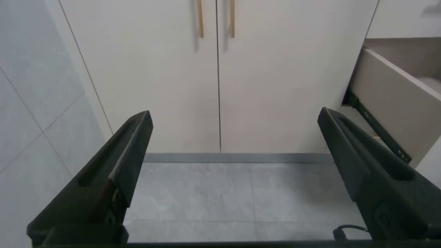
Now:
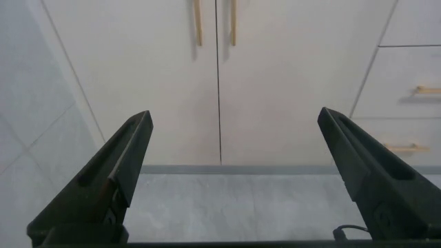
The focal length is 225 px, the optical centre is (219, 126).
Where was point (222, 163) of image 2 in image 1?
[222, 151]
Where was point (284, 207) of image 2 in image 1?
[281, 192]
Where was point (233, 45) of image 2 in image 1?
[232, 37]
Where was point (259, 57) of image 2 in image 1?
[256, 49]
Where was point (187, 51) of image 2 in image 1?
[189, 43]
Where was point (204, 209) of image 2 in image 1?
[205, 195]
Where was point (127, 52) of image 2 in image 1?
[134, 44]
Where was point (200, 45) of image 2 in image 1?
[201, 37]
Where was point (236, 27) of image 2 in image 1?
[235, 20]
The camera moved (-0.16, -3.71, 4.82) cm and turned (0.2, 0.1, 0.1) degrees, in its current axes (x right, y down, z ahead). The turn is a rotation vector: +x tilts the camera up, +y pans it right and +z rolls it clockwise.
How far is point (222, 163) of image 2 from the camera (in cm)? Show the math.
In image 1: (222, 151)
Lens distortion: small
With the camera's turn undone = (222, 151) rotated by (-0.2, -0.1, -0.1) degrees = (222, 152)
Disparity in y = 152 − 163 = -11 px
Pixels from centre = 152 − 126 = 26 px
Depth = (focal length × move down − pixels from centre × move ahead) / disparity = (225 × (-3.71) − 26 × 4.82) / (-11) = (-834.75 − 125.32) / (-11) = -960.07 / (-11) = 87.3 cm
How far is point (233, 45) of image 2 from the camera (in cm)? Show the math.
In image 1: (232, 37)
Lens distortion: small
With the camera's turn undone = (232, 37) rotated by (-0.2, -0.1, -0.1) degrees = (231, 38)
Disparity in y = 38 − 45 = -7 px, too small to triangulate
Estimated depth ≈ 57.7 cm
